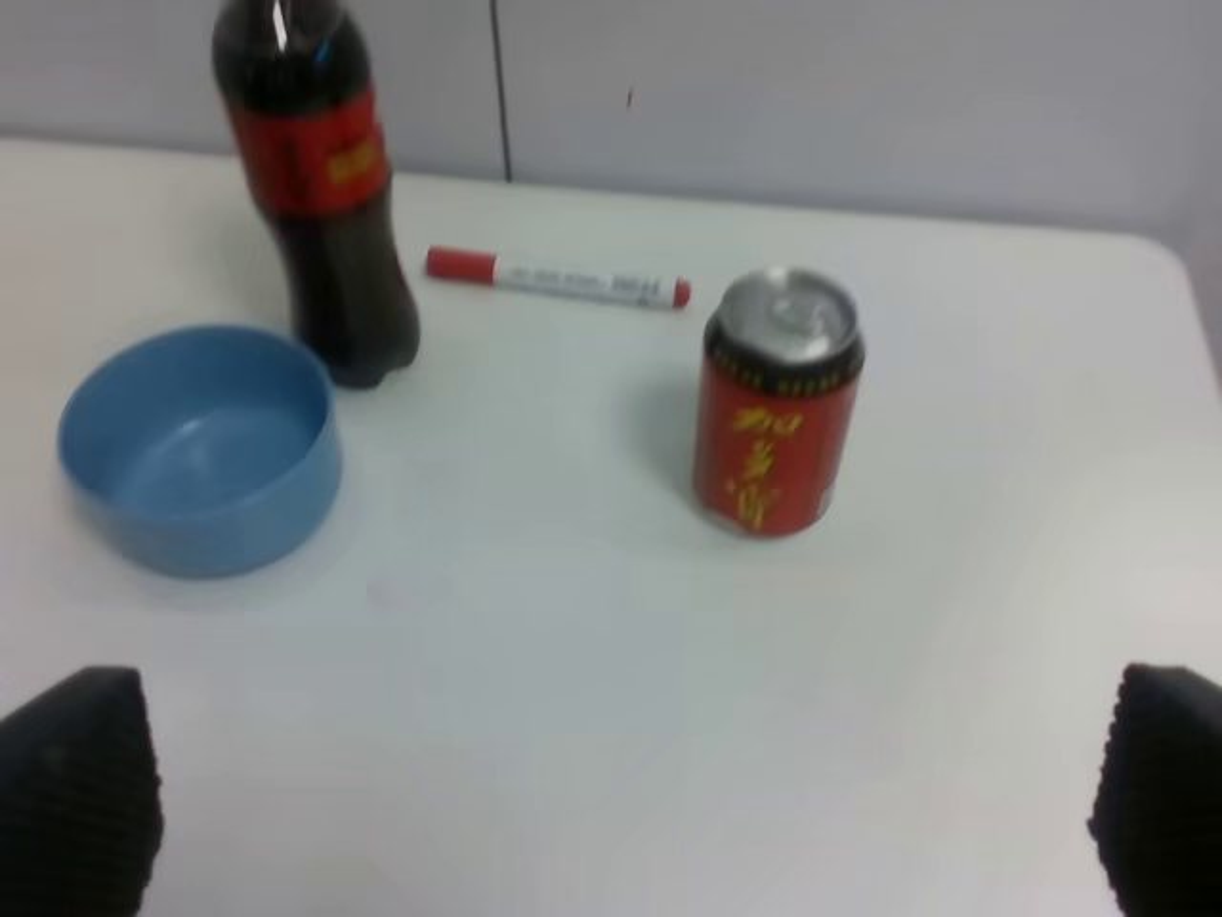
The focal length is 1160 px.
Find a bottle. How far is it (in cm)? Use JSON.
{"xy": [291, 58], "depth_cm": 44.3}
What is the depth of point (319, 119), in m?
0.459
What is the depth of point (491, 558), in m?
0.528
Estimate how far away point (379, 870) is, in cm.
43.3
